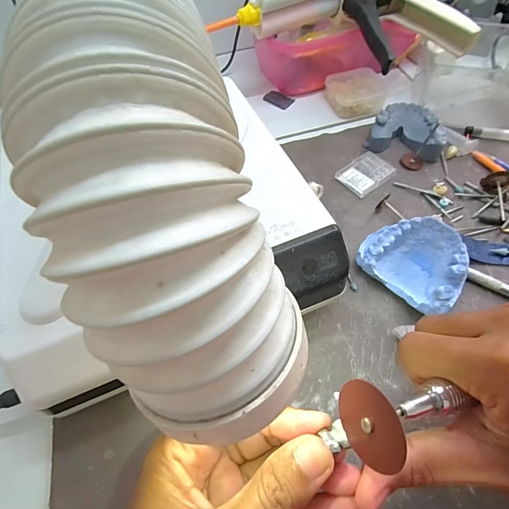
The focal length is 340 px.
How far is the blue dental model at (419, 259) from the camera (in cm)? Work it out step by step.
Edge pixels: (367, 236), (456, 302)
True span ≈ 7.9 cm
Apparent span = √((456 - 367)² + (302 - 236)²) = 111 px
Depth = focal length · true span / apparent span = 340 · 7.9 / 111 = 24.2 cm
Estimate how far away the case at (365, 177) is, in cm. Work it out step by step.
Edge pixels: (334, 177), (395, 169)
True span ≈ 5.7 cm
Apparent span = √((395 - 334)² + (177 - 169)²) = 62 px
Depth = focal length · true span / apparent span = 340 · 5.7 / 62 = 31.3 cm
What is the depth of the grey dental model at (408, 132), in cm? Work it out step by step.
Edge pixels: (364, 143), (445, 143)
True span ≈ 7.9 cm
Apparent span = 445 - 364 = 81 px
Depth = focal length · true span / apparent span = 340 · 7.9 / 81 = 33.2 cm
